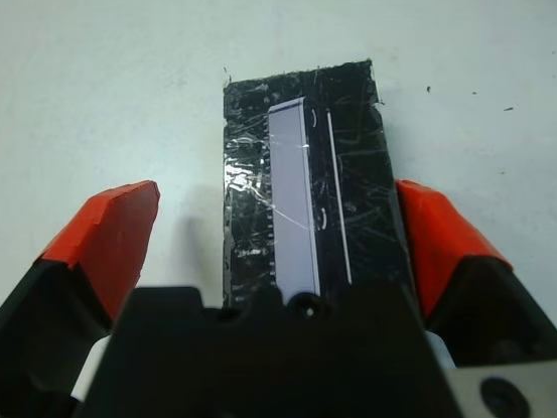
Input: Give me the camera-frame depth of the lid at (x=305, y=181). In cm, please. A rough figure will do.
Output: about 11cm
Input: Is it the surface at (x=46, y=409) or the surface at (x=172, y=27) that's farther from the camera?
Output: the surface at (x=172, y=27)
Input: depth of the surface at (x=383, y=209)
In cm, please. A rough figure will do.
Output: about 10cm
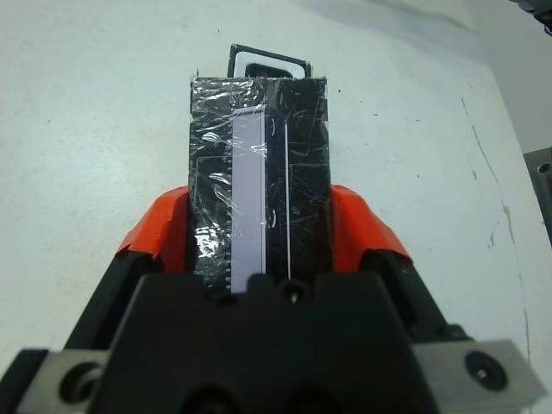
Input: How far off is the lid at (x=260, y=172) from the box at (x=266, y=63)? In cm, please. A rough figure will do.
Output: about 10cm
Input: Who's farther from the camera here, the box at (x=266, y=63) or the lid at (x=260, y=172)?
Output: the box
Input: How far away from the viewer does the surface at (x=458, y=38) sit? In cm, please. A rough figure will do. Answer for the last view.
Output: about 25cm
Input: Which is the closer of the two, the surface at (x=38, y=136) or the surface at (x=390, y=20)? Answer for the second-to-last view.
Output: the surface at (x=390, y=20)
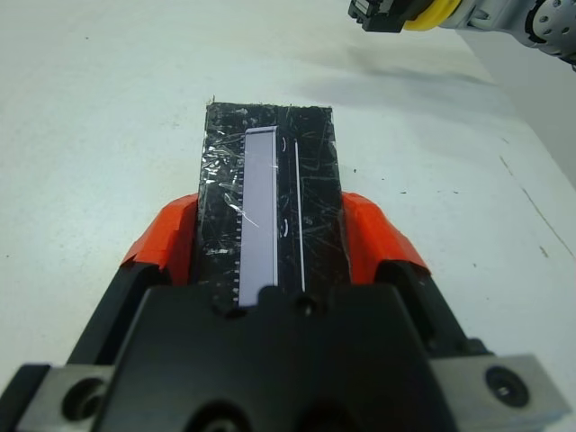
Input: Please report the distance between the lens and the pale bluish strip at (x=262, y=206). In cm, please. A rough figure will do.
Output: about 12cm
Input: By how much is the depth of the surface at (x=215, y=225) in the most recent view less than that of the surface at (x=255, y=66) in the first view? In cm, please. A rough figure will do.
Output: 5cm
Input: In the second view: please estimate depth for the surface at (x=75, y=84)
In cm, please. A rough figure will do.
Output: about 16cm
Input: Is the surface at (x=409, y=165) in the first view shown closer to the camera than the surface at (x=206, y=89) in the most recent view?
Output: yes
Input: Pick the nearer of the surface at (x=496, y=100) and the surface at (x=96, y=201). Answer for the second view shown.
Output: the surface at (x=96, y=201)
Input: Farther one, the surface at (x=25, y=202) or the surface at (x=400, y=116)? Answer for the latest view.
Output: the surface at (x=400, y=116)
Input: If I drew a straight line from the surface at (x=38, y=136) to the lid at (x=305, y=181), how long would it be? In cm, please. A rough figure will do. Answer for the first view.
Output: about 17cm
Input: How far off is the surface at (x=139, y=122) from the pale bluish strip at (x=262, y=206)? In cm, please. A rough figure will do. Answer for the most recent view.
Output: about 13cm
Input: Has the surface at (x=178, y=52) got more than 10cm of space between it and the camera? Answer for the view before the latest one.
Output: yes
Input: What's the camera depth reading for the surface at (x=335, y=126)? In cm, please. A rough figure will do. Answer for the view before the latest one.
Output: about 18cm
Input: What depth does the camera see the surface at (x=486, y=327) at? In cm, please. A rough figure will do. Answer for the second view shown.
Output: about 14cm
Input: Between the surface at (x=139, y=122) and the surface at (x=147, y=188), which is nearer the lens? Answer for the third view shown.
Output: the surface at (x=147, y=188)
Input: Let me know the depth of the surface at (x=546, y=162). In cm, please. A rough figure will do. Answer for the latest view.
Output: about 18cm
